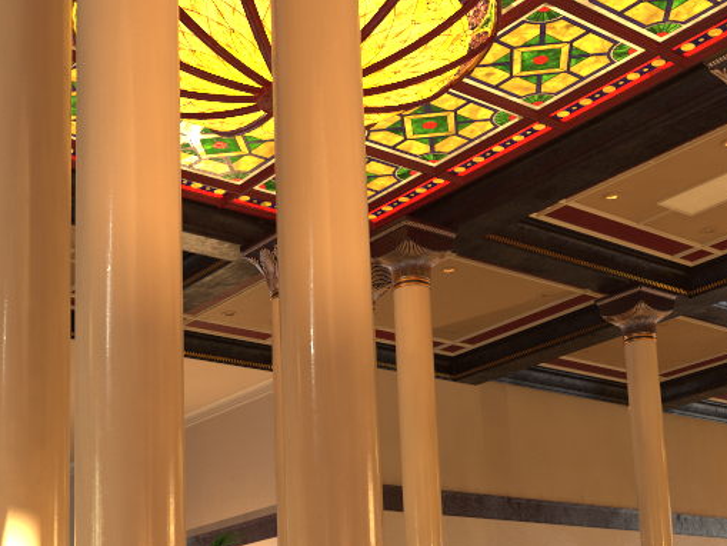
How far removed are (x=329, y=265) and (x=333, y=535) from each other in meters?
1.00

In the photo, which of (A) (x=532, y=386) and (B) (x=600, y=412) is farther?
(B) (x=600, y=412)

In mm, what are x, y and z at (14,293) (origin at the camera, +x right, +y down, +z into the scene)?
(-1292, 85, 4700)

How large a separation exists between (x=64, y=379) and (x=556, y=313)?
37.5 feet

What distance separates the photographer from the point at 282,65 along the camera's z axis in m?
4.95

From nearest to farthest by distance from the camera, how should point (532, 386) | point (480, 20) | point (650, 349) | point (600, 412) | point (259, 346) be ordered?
point (480, 20), point (650, 349), point (259, 346), point (532, 386), point (600, 412)

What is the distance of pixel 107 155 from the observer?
13.7ft

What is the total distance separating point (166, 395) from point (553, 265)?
9.49 m

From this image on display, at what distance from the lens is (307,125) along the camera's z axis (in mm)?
4805

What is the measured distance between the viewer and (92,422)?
3.89 meters

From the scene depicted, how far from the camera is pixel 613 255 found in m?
13.5

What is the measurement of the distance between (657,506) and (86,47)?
1023cm

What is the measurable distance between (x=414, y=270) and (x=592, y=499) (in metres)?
7.93

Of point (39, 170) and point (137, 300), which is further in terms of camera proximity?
point (39, 170)

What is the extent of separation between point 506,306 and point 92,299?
11.5 meters

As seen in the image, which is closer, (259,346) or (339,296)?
(339,296)

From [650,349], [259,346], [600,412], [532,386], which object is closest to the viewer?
[650,349]

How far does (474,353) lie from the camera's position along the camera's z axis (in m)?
16.8

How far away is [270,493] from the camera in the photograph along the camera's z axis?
17.6 meters

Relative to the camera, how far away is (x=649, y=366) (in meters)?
13.7

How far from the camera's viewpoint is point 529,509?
17.4 m

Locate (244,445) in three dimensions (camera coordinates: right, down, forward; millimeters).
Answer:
(-1723, 2559, 18368)

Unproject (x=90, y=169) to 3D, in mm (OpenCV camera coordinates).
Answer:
(-895, -327, 4198)
